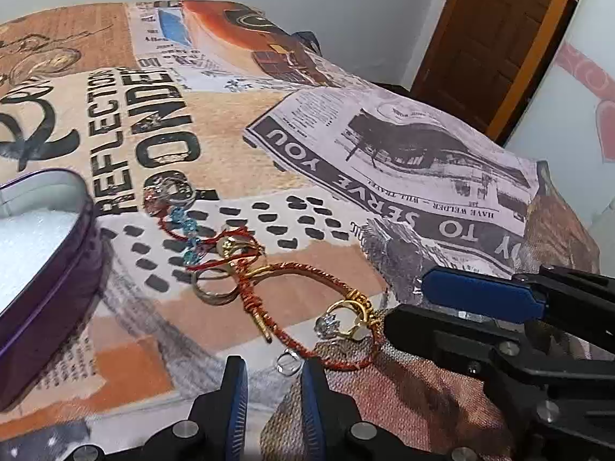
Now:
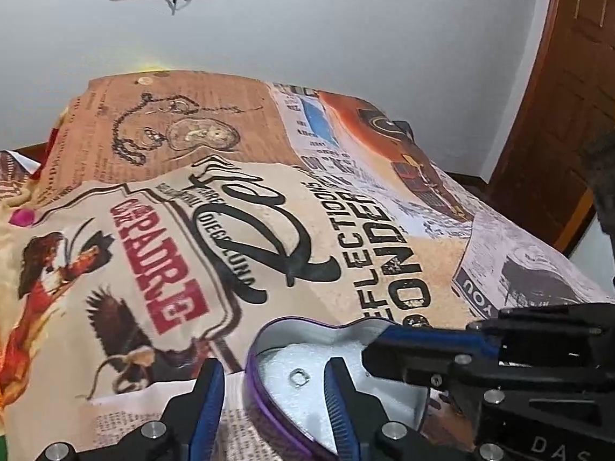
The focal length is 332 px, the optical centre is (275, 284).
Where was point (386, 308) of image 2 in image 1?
[124, 169]
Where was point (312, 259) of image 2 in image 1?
[51, 137]
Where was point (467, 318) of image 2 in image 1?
[265, 172]
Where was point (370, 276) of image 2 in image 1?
[113, 138]
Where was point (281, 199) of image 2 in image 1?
[48, 91]
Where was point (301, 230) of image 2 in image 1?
[49, 112]
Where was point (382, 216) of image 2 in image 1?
[163, 80]
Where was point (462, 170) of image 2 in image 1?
[381, 79]
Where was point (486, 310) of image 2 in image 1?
[307, 164]
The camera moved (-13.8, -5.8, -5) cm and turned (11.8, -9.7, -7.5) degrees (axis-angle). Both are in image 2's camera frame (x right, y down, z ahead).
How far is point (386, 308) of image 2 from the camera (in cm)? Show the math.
In image 1: (124, 169)
Lens distortion: too large to triangulate
Estimated depth ~ 24.9 cm
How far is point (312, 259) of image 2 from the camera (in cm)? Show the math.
In image 1: (51, 137)
Lens distortion: too large to triangulate
Estimated depth ~ 26.1 cm
